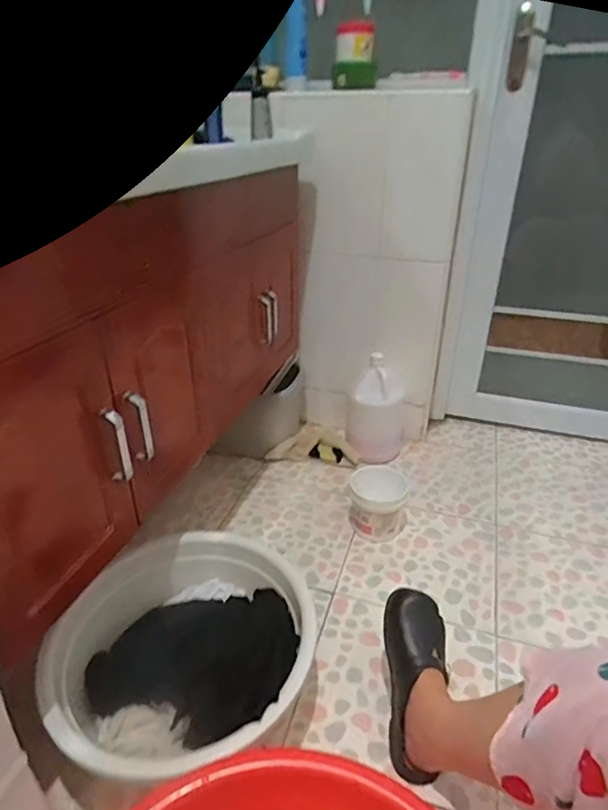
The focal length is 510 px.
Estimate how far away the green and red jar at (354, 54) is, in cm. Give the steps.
Edges: (354, 19), (354, 89)
Physical size ≈ 16.1 cm
Size in pixels = 89 − 19 = 70 px
Depth = focal length × physical size / size in pixels = 510 × 16.1 / 70 = 117.3 cm
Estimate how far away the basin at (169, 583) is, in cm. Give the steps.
Edges: (37, 659), (313, 659)
Physical size ≈ 41.8 cm
Size in pixels = 313 − 37 = 276 px
Depth = focal length × physical size / size in pixels = 510 × 41.8 / 276 = 77.2 cm
